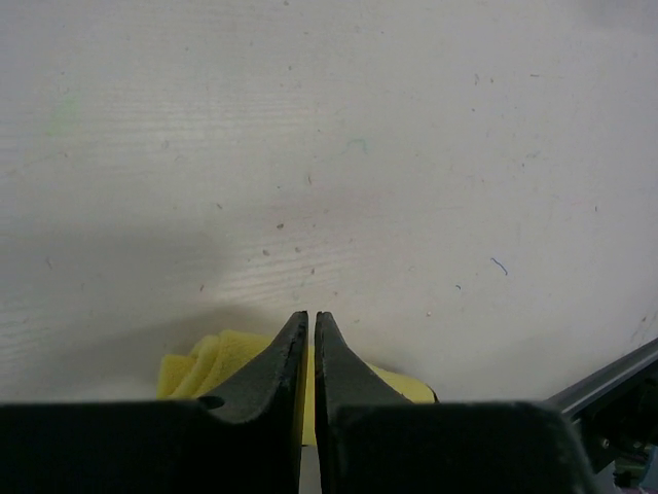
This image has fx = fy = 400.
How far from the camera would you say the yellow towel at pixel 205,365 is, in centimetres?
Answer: 16.6 cm
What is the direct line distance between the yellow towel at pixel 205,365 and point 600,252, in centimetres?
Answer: 37.0 cm
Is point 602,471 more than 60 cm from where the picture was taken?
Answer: no
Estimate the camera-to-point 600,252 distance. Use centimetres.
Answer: 37.2 cm
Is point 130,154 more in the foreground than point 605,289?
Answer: yes
